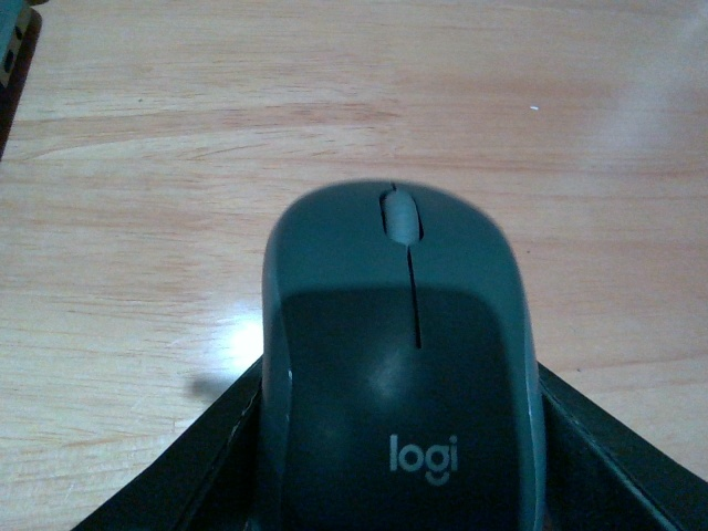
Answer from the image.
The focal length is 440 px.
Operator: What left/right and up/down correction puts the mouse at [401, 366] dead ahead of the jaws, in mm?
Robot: 0 millimetres to the right, 18 millimetres up
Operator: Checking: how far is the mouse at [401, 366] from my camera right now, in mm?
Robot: 75 millimetres
